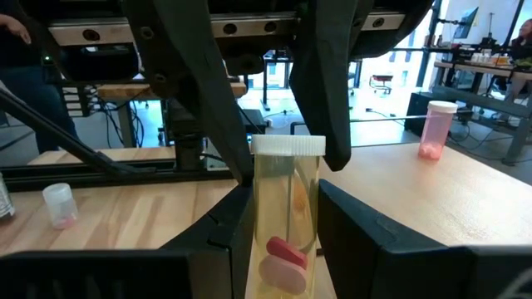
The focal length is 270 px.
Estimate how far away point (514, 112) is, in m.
2.443
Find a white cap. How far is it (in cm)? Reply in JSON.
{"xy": [445, 107], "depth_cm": 27.8}
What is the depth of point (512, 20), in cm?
307.8
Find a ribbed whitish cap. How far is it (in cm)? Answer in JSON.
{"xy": [268, 144], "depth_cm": 8.5}
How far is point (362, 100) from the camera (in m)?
4.312
